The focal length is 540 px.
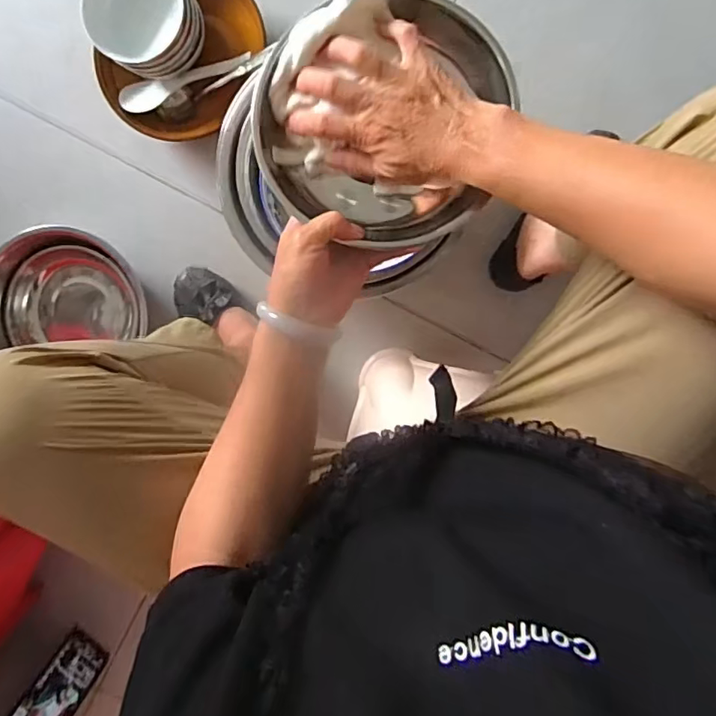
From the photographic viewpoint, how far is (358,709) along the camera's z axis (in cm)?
27.4

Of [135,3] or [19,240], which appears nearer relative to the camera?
[135,3]

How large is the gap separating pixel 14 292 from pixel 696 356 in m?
0.849

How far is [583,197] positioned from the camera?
0.340 meters

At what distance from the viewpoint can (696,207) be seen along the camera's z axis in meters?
0.309

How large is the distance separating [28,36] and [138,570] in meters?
0.799

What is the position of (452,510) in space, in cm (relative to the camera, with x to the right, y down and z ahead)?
(5.6, 9.2, 36.4)

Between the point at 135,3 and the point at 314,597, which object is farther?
the point at 135,3

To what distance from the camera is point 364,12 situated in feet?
1.255

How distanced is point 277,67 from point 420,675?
414mm

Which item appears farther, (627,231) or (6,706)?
(6,706)

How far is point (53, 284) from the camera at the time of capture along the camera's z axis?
79.7 cm

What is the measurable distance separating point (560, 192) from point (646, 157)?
49mm

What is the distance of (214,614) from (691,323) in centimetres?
36.3

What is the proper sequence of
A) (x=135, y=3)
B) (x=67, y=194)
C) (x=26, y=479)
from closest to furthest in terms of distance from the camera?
(x=26, y=479) → (x=135, y=3) → (x=67, y=194)

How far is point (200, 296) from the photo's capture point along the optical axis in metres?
0.753

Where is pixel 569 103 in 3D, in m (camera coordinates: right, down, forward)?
(0.292, -0.358, 0.743)

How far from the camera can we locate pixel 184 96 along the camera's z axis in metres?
0.706

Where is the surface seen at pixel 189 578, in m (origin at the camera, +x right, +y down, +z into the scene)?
(-0.124, 0.155, 0.401)

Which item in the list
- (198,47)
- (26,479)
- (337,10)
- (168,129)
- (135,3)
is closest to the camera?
(337,10)

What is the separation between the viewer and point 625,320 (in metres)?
0.420

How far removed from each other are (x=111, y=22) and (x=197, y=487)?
0.576 metres

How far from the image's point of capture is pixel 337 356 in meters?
0.801
